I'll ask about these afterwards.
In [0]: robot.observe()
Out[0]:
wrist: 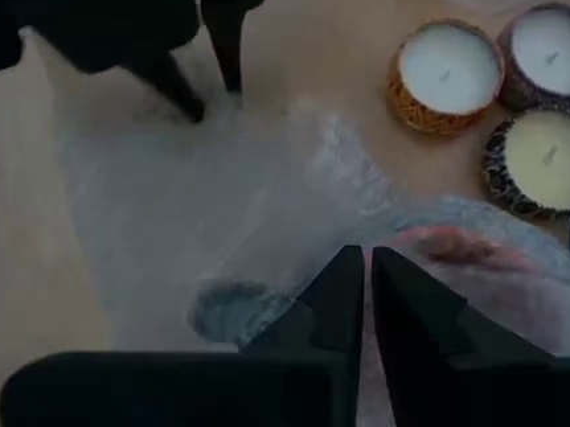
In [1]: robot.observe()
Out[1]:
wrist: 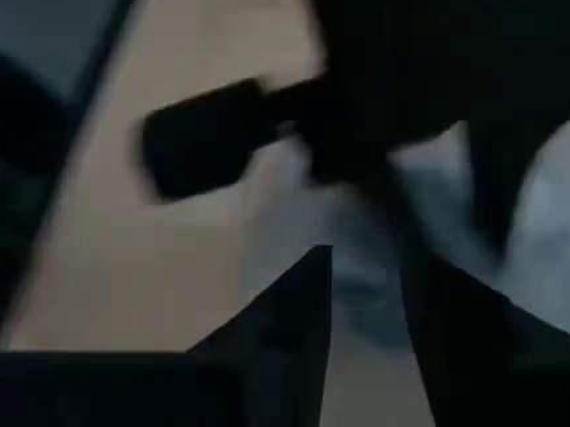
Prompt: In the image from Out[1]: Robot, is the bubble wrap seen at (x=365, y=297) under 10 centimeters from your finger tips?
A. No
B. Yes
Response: A.

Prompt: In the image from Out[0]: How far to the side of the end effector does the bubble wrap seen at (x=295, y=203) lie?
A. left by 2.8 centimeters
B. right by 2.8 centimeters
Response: A.

